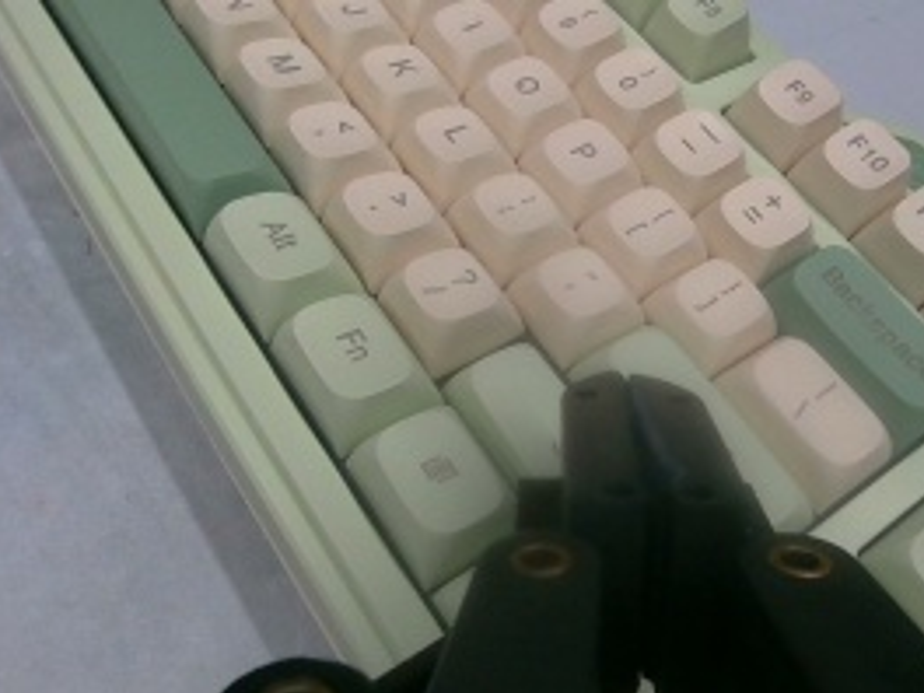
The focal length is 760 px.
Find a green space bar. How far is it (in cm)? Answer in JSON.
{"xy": [211, 166], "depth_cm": 12.3}
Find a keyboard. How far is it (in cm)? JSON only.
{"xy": [442, 204], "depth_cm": 13.3}
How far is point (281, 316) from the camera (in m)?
0.115
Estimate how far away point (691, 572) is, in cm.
7.7
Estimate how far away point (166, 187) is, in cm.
12.8
